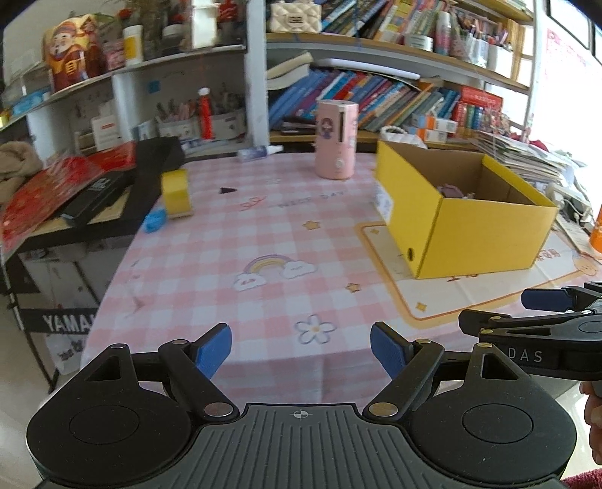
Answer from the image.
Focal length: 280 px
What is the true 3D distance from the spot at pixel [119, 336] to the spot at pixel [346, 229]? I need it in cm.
about 34.8 cm
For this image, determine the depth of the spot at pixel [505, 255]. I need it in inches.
about 12.9 in
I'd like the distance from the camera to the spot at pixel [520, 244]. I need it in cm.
about 31.7 cm
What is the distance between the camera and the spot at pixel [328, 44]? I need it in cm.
about 58.7 cm
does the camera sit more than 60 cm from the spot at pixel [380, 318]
no
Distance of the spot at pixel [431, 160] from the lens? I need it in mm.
about 450 mm
